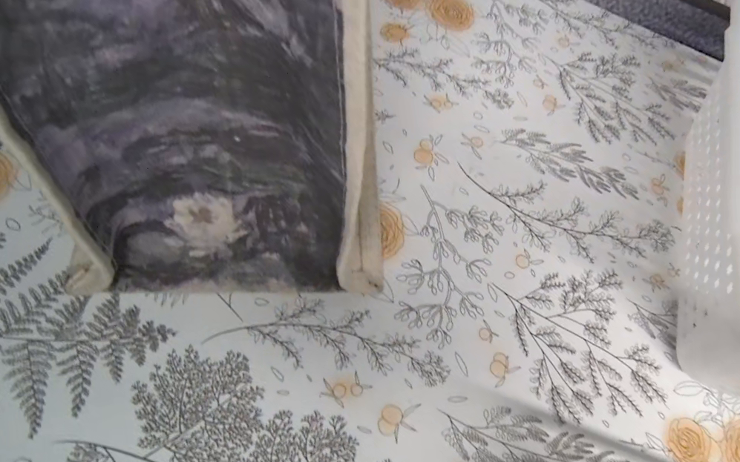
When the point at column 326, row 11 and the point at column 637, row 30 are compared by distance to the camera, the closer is the point at column 326, row 11.
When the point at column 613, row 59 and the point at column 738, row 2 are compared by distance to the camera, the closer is the point at column 738, row 2.
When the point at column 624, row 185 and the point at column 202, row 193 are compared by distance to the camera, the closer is the point at column 202, row 193.
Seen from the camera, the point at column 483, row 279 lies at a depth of 12.0 inches.
